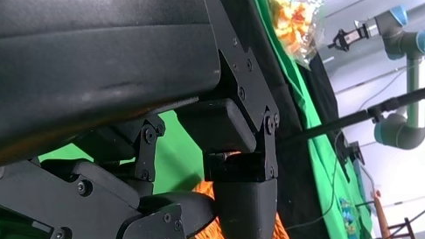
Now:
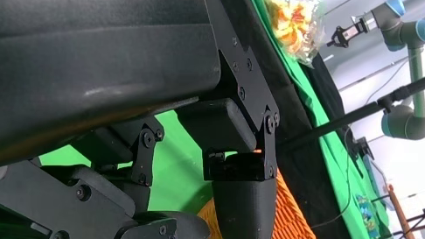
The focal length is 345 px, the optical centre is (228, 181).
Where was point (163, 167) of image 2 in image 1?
hidden
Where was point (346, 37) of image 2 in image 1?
[348, 41]
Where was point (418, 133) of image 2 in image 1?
[409, 143]
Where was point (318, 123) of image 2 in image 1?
[309, 125]
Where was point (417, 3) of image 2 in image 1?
[420, 14]
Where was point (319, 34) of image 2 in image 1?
[318, 37]
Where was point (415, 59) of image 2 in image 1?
[413, 70]
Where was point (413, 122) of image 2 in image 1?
[405, 131]
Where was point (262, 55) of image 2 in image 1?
[259, 53]
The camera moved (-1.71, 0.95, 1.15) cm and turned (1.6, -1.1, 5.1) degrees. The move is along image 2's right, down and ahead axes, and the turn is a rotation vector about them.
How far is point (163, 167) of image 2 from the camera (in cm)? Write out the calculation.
In image 1: hidden, so can't triangulate
Depth by eye ≈ 38.0 cm
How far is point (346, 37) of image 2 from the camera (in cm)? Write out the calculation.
In image 1: (348, 41)
Lens distortion: small
Corrected for the turn = (348, 41) rotated by (-1.6, 1.1, -5.1) degrees = (342, 41)
Disparity in x = 342 − 346 = -4 px, too small to triangulate
Depth by eye ≈ 122.0 cm
